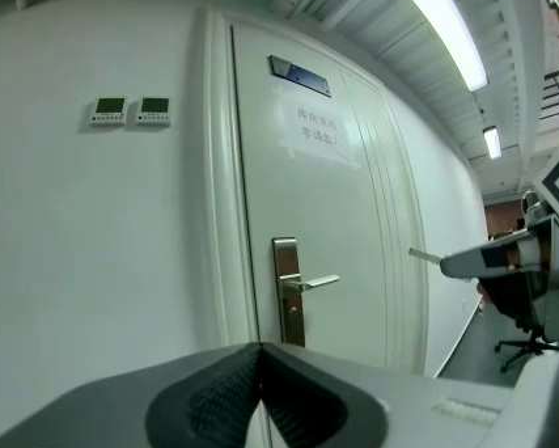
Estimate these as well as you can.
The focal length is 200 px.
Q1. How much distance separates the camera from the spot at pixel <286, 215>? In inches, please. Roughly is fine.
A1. Approx. 21 in.

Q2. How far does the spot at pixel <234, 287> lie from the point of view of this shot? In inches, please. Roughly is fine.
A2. Approx. 16 in.

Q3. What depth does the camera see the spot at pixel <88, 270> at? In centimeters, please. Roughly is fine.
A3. Approx. 28 cm.

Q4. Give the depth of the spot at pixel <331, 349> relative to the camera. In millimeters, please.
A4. Approx. 525 mm.

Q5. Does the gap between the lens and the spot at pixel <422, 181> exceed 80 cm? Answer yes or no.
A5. Yes.

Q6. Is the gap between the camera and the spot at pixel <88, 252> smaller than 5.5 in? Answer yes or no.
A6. No.

